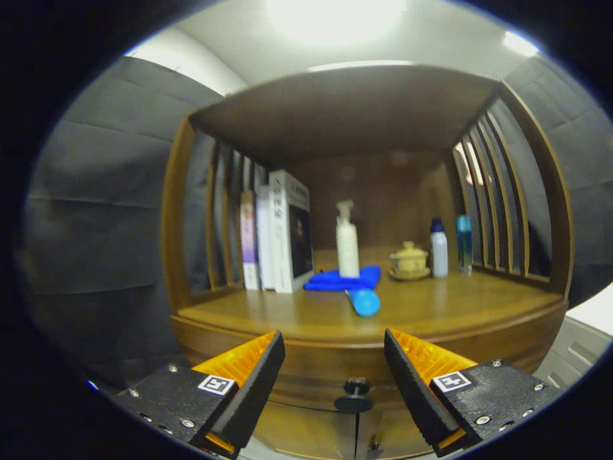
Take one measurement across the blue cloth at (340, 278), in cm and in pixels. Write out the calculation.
Physical size ≈ 13.8 cm
Edge pixels: (309, 281), (380, 276)
Size in pixels = sqrt((380 - 309)^2 + (281 - 276)^2) = 71 px
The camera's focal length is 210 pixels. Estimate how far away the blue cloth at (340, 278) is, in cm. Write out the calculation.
Distance = focal length * physical size / size in pixels = 210 * 13.8 / 71 = 40.8 cm
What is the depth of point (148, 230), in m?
0.64
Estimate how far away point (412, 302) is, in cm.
27.2
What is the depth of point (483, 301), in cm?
21.7
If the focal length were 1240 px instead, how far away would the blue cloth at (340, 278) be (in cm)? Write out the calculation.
Distance = focal length * physical size / size in pixels = 1240 * 13.8 / 71 = 241.0 cm
